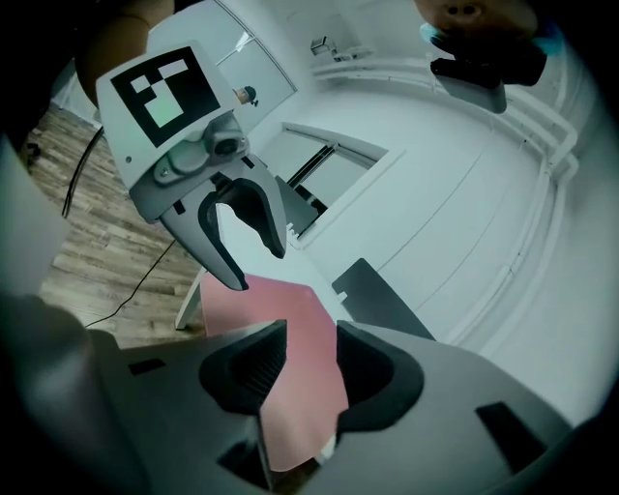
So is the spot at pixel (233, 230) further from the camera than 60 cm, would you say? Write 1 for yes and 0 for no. 0
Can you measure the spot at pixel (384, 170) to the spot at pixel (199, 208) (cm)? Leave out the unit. 119.2
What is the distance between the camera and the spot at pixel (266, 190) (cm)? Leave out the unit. 12.3
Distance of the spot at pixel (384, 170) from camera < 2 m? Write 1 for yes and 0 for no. 1
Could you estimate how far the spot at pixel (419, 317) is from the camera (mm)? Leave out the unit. 652
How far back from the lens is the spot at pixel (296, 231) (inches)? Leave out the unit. 42.0
